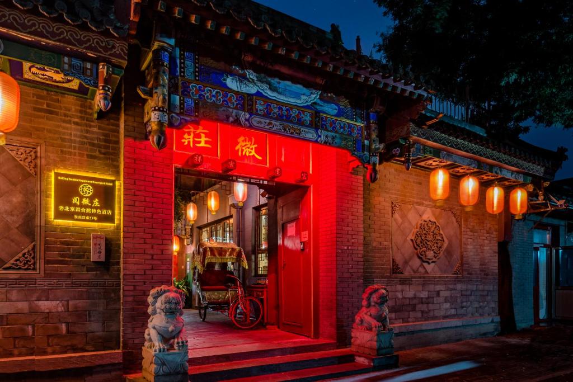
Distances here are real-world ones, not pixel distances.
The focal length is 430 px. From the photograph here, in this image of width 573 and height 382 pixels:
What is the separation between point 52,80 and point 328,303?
571cm

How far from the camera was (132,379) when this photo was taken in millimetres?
5359

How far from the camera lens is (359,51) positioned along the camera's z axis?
898 centimetres

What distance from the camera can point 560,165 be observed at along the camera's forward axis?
37.5ft

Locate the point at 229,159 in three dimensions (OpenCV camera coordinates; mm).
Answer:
(-1002, -557, 7449)

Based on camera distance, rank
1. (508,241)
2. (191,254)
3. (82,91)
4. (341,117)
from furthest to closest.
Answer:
1. (191,254)
2. (508,241)
3. (341,117)
4. (82,91)

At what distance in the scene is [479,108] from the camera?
1438 centimetres

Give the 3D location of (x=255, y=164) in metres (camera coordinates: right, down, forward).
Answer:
(-0.58, -0.50, 7.98)

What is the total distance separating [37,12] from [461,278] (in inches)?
390

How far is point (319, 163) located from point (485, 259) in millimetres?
5631

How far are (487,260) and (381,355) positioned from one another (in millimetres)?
5470

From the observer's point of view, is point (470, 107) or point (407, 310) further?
point (470, 107)

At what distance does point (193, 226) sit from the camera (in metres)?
18.4

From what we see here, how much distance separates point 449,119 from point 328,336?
632 centimetres

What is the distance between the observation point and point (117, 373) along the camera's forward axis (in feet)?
18.2

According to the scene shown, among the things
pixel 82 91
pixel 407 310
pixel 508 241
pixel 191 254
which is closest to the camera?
pixel 82 91

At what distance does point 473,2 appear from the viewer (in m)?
15.3

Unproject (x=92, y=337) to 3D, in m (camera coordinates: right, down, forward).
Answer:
(-2.55, 1.92, 5.60)

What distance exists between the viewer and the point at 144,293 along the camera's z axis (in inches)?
230

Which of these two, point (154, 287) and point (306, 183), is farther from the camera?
point (306, 183)

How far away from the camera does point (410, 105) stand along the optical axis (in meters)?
8.16

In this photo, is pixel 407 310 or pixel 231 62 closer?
pixel 231 62

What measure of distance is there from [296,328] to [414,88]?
520 centimetres
